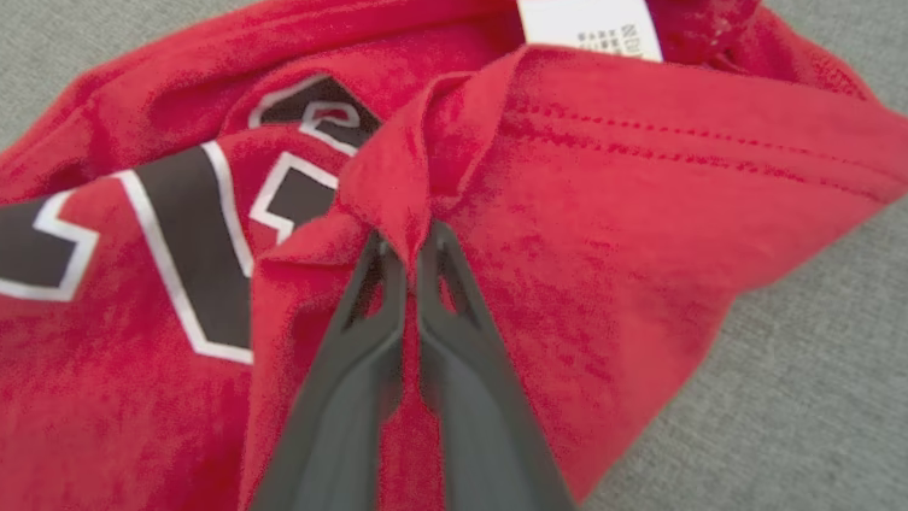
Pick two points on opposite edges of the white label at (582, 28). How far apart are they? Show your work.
Actual size: about 2.7 cm
Edge pixels: (525, 34), (652, 21)
Size in the image = sqrt((652 - 525)^2 + (34 - 21)^2) = 128 px
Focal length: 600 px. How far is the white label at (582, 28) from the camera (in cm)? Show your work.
Depth = focal length * actual size / size in the image = 600 * 2.7 / 128 = 12.7 cm
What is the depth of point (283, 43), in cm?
11.9
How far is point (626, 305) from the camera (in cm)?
11.3
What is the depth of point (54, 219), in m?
0.101
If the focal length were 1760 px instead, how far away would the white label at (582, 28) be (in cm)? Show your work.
Depth = focal length * actual size / size in the image = 1760 * 2.7 / 128 = 37.1 cm
